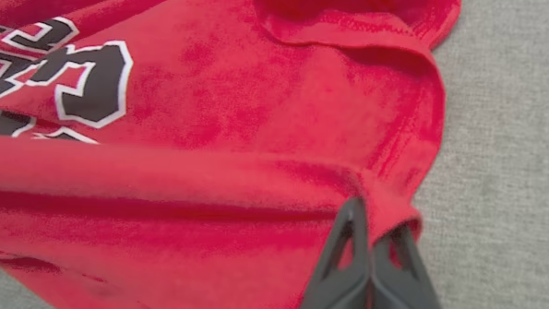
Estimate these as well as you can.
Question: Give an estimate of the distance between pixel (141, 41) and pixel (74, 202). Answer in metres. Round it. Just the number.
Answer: 0.07

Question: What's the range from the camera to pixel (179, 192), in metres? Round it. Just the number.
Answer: 0.15

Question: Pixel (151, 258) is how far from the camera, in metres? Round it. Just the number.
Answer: 0.16

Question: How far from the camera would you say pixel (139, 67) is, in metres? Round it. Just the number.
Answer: 0.20

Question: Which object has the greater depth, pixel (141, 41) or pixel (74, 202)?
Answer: pixel (141, 41)

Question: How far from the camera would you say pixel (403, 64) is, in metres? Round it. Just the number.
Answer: 0.17

